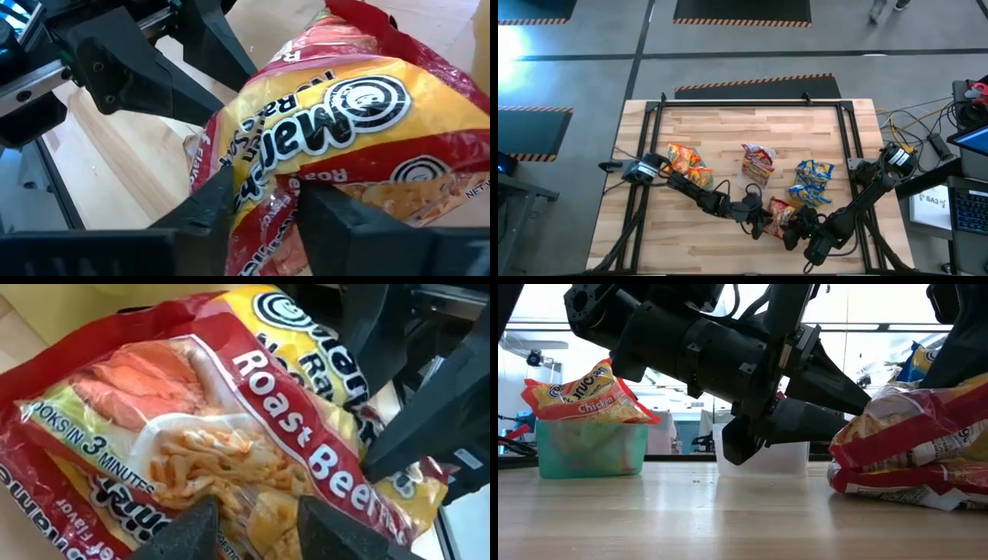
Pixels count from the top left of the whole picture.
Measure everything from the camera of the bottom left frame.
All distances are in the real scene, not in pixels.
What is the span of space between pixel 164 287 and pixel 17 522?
0.11 metres

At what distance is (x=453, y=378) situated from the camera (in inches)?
4.53

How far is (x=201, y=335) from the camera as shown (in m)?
0.11

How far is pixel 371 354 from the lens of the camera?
14.8 cm

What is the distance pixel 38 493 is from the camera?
0.323 feet

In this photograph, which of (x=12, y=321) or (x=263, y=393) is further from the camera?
(x=12, y=321)

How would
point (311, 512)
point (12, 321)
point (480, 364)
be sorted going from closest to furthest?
1. point (311, 512)
2. point (480, 364)
3. point (12, 321)

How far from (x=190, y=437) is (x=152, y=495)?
0.02 meters

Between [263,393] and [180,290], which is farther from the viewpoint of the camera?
[180,290]

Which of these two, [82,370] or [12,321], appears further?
[12,321]

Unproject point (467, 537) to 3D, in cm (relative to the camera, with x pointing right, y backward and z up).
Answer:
(133.2, -220.7, -69.4)

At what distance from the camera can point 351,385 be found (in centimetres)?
11.6

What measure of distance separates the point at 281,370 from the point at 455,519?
2595 millimetres

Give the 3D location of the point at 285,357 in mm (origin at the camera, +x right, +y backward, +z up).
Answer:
(12, -111, 19)

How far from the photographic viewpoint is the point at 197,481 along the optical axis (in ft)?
0.33

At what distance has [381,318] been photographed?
0.15 m

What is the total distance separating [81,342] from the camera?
111 mm

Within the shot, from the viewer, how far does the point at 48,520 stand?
97 millimetres

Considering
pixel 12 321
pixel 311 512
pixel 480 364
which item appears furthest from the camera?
pixel 12 321

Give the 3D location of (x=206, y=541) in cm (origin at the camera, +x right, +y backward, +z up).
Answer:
(-0.9, -8.0, -2.7)

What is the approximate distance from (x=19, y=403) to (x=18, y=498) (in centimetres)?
2.8

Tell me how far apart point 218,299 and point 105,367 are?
0.04 m
